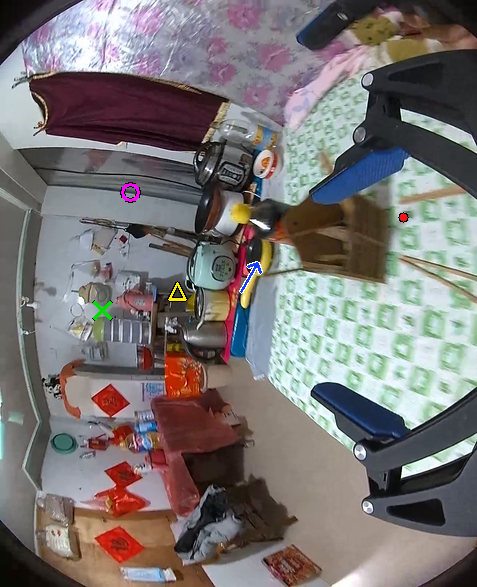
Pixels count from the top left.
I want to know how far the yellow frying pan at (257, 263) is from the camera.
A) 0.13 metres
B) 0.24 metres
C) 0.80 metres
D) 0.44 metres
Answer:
C)
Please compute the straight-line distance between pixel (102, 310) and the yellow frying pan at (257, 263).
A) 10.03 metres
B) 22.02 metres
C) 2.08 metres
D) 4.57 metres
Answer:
C)
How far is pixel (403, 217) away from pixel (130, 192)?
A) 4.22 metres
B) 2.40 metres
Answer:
B)
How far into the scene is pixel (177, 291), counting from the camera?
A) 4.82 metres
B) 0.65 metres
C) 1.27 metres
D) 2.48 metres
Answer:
D)
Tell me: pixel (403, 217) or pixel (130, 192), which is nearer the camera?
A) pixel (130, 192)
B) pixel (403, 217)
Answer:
B)
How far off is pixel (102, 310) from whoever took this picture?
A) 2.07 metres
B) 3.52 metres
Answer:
A)
